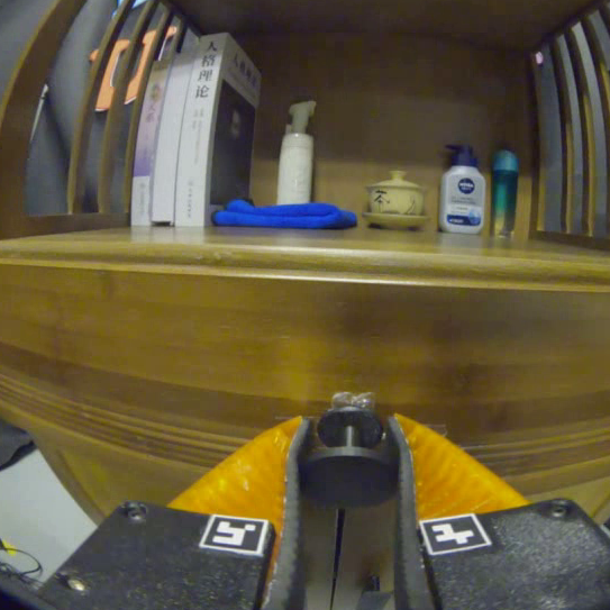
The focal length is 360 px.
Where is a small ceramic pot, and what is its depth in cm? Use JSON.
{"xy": [395, 198], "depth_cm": 42.1}
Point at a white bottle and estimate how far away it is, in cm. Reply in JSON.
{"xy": [296, 153], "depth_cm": 43.9}
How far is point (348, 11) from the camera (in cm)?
37.3
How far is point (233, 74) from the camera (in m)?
0.348
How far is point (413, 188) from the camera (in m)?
0.417
